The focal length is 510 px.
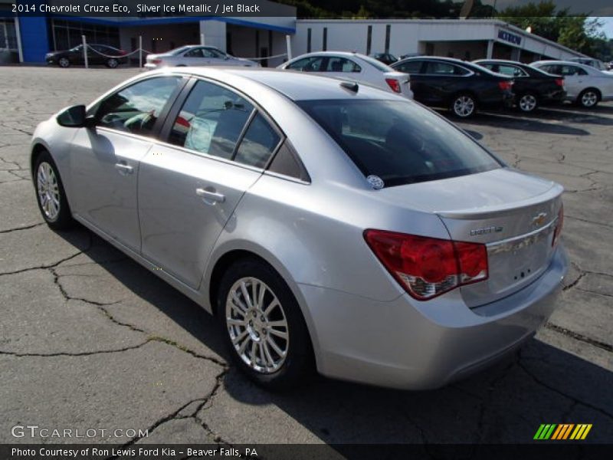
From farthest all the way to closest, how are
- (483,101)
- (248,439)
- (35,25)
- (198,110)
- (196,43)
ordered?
(196,43), (35,25), (483,101), (198,110), (248,439)

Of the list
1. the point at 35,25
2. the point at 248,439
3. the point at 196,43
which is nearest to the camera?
the point at 248,439

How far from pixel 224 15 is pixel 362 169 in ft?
142

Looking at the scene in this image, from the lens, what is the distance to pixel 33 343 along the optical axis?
3020 millimetres

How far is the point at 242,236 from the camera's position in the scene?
2.57m

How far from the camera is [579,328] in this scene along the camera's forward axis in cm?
358

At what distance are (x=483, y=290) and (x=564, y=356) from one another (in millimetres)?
1422

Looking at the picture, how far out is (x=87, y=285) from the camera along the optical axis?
3775mm

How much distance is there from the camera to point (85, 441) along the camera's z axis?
233 cm

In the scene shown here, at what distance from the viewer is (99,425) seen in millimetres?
2430

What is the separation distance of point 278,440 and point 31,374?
4.62 feet

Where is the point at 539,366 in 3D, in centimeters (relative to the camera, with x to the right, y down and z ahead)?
(143, 84, 312)

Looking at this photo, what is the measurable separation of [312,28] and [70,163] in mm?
45413

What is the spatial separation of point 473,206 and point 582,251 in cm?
342

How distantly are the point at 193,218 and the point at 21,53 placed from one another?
138 feet

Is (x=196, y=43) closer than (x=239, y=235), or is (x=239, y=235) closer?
(x=239, y=235)

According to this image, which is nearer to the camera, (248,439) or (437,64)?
(248,439)

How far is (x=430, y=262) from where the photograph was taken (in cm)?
208

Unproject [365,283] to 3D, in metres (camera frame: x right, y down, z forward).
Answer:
(0.25, 0.22, 2.15)

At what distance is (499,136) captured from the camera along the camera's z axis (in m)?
12.3

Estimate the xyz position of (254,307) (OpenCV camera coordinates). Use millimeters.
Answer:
(-270, 406, 2660)

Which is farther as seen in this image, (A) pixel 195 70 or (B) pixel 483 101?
(B) pixel 483 101

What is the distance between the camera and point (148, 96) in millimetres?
3623
